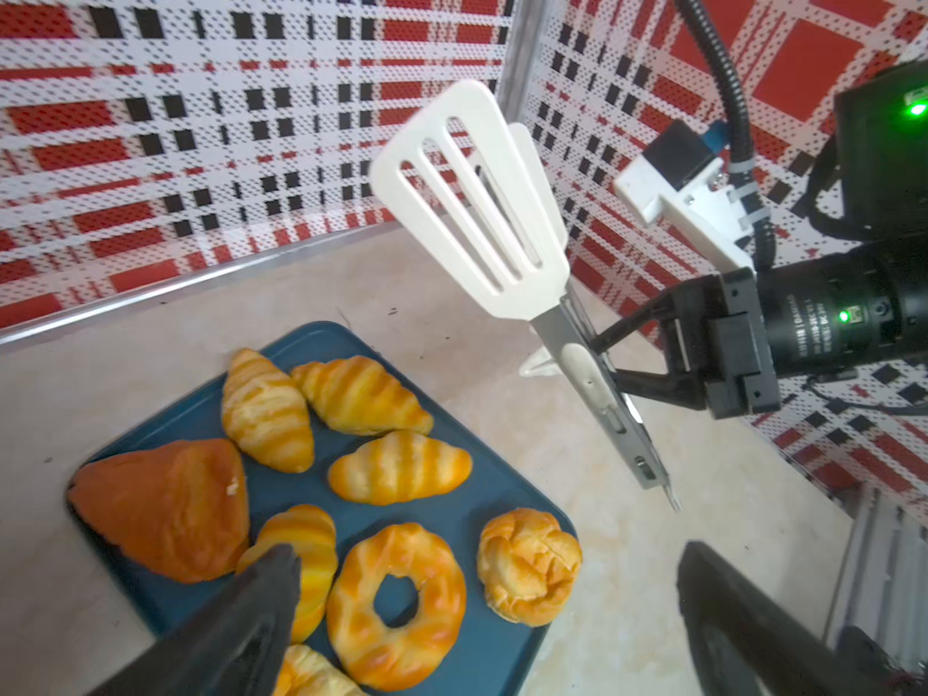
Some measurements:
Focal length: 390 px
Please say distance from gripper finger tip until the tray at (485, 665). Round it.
Roughly 12 in
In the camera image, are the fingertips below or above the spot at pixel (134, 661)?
Above
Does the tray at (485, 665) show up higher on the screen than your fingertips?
No
